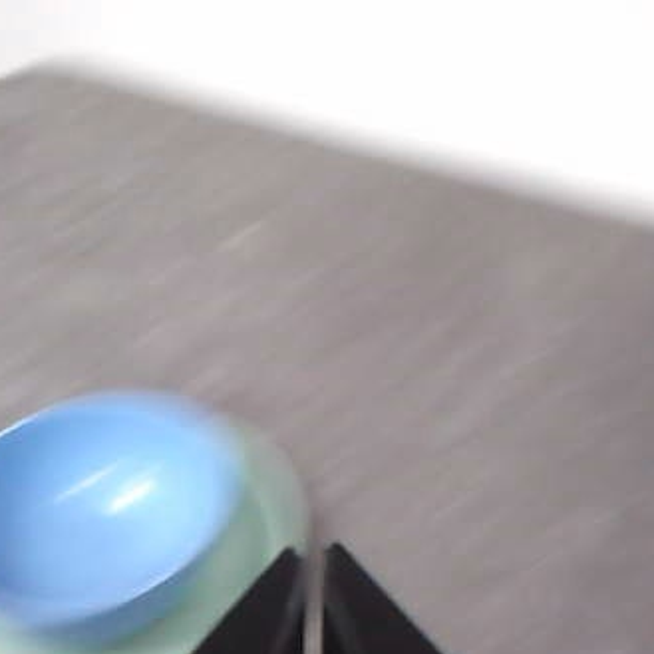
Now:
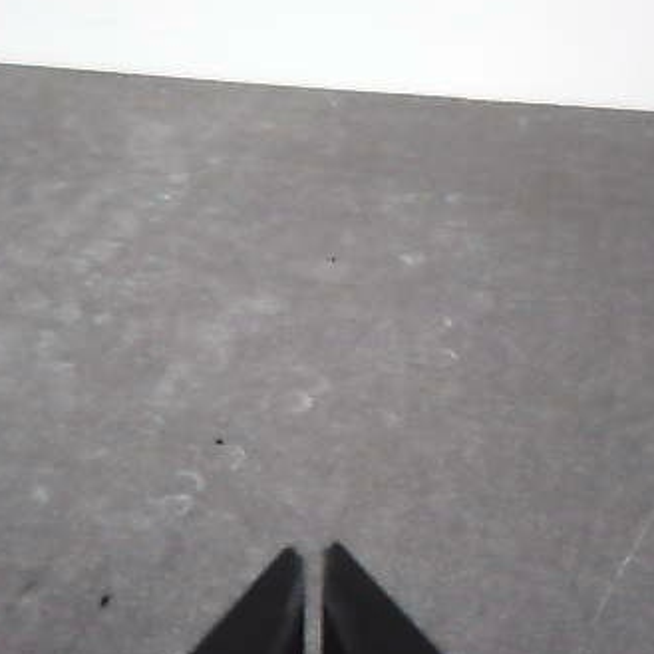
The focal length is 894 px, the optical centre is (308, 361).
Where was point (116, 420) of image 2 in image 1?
[469, 621]
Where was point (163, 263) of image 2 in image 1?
[519, 442]
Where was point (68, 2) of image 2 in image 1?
[464, 116]
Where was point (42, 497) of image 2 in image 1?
out of view
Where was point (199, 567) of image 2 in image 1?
out of view
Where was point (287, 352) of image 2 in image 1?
[620, 578]
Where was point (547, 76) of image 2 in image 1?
out of view
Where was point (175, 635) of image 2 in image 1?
out of view
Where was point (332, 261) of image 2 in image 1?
out of view
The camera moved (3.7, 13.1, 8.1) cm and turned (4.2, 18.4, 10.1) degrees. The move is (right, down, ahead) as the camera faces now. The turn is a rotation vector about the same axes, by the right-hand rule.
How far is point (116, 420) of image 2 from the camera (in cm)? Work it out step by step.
Same point in image 1: (469, 621)
Lens distortion: small
Without the rotation = (469, 621) rotated by (-4.2, -18.4, -10.1) degrees = (231, 682)
Shift in y = 682 - 420 = 262 px
Pixels from centre = 682 - 361 = 321 px
Depth = (focal length × move down - pixels from centre × move ahead) / shift = (894 × 13.1 - 321 × 8.1) / 262 = (11711.4 - 2600.1) / 262 = 9111.3 / 262 = 34.8 cm
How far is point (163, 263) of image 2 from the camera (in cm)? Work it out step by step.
Same point in image 1: (519, 442)
Lens distortion: small
Without the rotation = (519, 442) rotated by (-4.2, -18.4, -10.1) degrees = (246, 493)
Shift in y = 493 - 263 = 230 px
Pixels from centre = 493 - 361 = 132 px
Depth = (focal length × move down - pixels from centre × move ahead) / shift = (894 × 13.1 - 132 × 8.1) / 230 = (11711.4 - 1069.2) / 230 = 10642.2 / 230 = 46.3 cm
